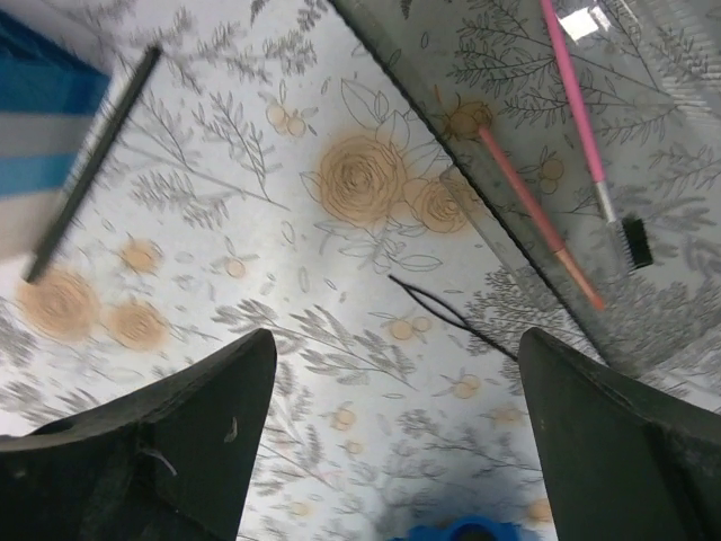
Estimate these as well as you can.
Picture this frame reflected across its horizontal center line. On which side of the brush at (624, 230), left or right, does the thin black pencil at (54, 236) land?
a: right b: left
-> b
In a horizontally flipped copy of this image, which side of the pink pencil at (548, 231) would the thin black pencil at (54, 236) be on, right or left?
a: left b: right
-> b
Seen from the wrist camera, if the brush at (624, 230) were carried over to a box held by the gripper, which way would the brush at (624, 230) move, right or left?
a: right b: left
-> b
After the wrist spins the camera 360 degrees about its viewing axis, where does the pink pencil at (548, 231) appear, left or right?
a: left b: right
-> b
